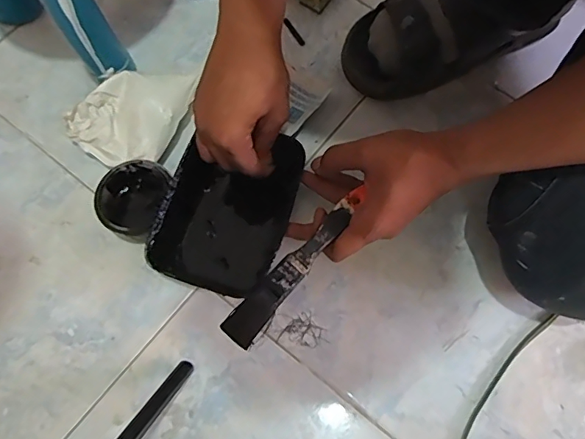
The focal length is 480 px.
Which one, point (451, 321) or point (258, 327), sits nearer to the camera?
point (258, 327)

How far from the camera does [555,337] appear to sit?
0.48 m

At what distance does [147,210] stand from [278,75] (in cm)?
21.1

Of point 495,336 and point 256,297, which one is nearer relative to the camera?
point 256,297

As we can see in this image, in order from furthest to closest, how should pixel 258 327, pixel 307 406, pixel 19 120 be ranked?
pixel 19 120, pixel 307 406, pixel 258 327

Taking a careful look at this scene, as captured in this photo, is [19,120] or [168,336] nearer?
[168,336]

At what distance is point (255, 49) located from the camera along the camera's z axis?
0.39 m

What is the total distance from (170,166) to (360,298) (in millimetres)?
256

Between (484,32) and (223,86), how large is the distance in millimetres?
318

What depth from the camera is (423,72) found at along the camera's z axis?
1.772 feet

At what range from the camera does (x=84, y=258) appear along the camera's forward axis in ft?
1.70

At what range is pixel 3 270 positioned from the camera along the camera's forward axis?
0.52 m

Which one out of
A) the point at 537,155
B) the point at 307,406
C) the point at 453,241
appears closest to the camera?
the point at 537,155

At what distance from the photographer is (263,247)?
1.686ft

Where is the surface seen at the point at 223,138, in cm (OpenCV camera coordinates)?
(-5.7, -6.7, 40.5)

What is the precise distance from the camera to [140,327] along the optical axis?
0.49 meters

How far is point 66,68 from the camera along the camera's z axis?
23.09 inches

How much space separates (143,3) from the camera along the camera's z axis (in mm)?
624

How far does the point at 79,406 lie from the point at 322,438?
233mm

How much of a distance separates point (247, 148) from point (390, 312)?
0.22m

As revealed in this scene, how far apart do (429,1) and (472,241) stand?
27.4 centimetres

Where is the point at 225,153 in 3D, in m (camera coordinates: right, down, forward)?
(-0.057, -0.057, 0.423)

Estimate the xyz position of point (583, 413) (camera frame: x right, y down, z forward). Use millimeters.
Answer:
(284, 189, 455)
